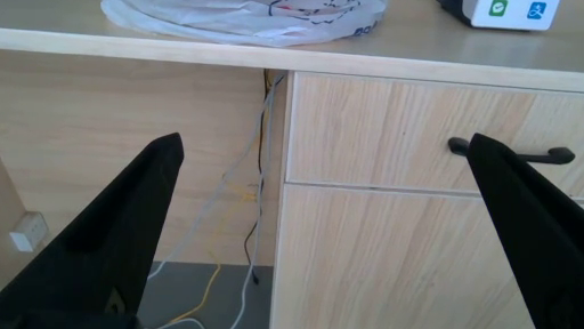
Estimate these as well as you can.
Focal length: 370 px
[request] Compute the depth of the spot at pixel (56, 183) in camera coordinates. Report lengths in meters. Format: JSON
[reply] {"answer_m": 1.083}
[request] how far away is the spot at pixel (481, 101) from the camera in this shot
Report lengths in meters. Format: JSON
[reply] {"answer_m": 0.347}
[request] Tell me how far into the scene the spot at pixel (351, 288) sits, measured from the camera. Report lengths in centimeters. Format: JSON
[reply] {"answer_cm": 53.9}
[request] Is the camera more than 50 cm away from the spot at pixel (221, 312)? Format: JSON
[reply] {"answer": true}
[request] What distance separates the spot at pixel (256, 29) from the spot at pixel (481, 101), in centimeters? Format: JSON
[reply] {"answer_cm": 21.9}
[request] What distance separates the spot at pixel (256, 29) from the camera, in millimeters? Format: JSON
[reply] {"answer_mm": 307}
